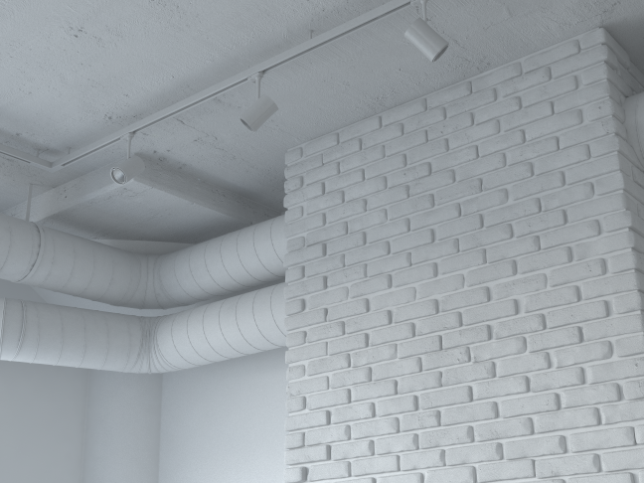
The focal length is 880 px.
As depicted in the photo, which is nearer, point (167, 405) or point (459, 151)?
point (459, 151)

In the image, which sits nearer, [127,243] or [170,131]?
[170,131]

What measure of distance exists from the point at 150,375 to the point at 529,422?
2.87 m

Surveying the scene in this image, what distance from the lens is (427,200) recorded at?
145 inches

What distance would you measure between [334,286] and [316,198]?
463 millimetres

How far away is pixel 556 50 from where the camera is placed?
3468 millimetres

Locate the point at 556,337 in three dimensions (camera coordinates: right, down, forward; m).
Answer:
(0.85, 0.35, 3.15)

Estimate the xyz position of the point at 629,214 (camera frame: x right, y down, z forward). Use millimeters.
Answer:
(1101, -98, 3087)

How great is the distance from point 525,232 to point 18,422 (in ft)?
10.2

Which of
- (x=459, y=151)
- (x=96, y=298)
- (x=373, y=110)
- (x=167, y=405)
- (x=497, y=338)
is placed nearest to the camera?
(x=497, y=338)

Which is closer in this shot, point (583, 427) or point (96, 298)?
point (583, 427)

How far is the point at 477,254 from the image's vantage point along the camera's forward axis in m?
3.46

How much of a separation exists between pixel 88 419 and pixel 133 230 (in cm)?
121

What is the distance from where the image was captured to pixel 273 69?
11.5 feet

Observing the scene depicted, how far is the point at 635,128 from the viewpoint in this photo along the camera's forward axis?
10.8 feet

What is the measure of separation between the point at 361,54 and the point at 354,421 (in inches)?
59.4

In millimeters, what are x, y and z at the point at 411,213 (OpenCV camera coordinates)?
(384, -121, 3742)

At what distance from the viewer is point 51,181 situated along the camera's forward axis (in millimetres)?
4677

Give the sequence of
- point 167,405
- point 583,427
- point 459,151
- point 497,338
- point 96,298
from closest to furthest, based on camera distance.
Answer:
1. point 583,427
2. point 497,338
3. point 459,151
4. point 96,298
5. point 167,405

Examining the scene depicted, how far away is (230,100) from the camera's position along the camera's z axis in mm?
3903

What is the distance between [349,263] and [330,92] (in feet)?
2.46

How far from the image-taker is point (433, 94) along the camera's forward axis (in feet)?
12.5

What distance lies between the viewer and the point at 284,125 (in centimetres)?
413
